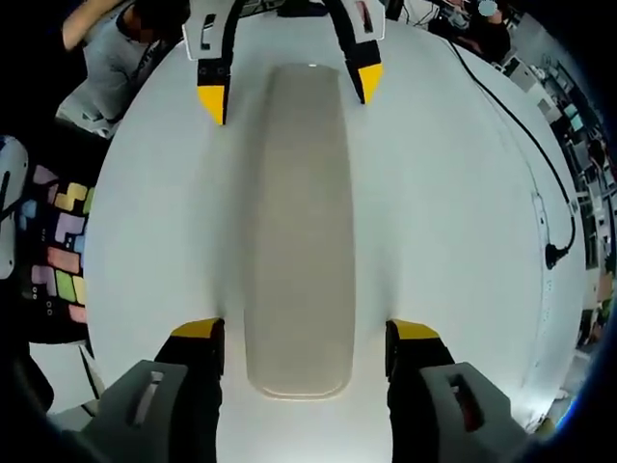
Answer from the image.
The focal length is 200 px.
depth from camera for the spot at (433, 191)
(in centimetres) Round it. 13 cm.
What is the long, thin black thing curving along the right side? It looks like a black cable.
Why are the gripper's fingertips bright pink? The fingertips aren't pink; they are yellow.
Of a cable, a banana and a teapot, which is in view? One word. Cable
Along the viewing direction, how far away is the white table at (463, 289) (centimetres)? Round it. 12 cm.
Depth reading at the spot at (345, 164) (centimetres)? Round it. 14 cm.
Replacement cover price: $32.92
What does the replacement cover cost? The replacement cover costs $32.92.
